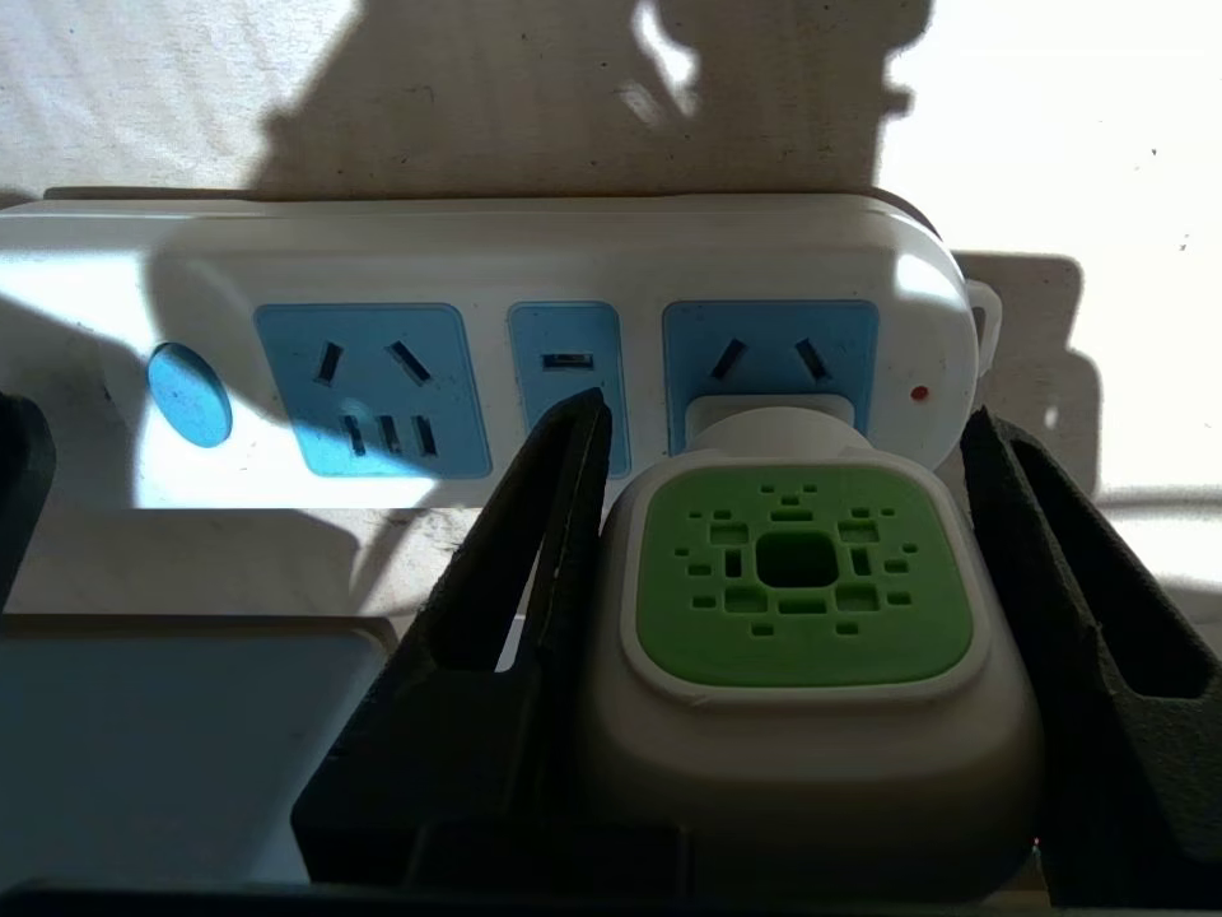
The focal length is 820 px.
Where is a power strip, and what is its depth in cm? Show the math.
Pixel: (276, 354)
Edges: (464, 201), (467, 504)
Apparent span = sqrt((467 - 464)^2 + (504 - 201)^2) = 303 px
Actual span ≈ 6.0 cm
Depth = focal length * actual span / apparent span = 820 * 6.0 / 303 = 16.2 cm
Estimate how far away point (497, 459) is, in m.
0.163
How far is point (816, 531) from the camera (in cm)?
9.2
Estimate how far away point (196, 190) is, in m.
0.170
